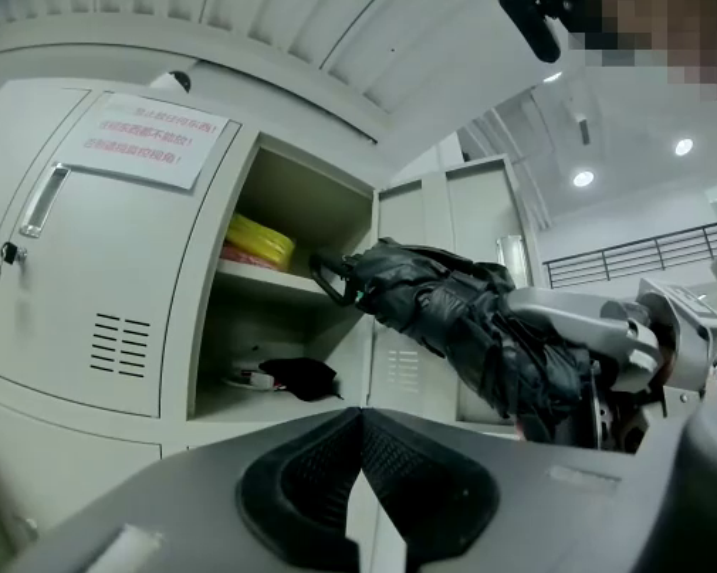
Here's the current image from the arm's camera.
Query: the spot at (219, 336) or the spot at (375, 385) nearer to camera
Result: the spot at (375, 385)
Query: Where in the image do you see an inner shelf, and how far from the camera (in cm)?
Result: (277, 280), 32.1 cm
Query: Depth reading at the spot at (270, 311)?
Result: approximately 60.8 cm
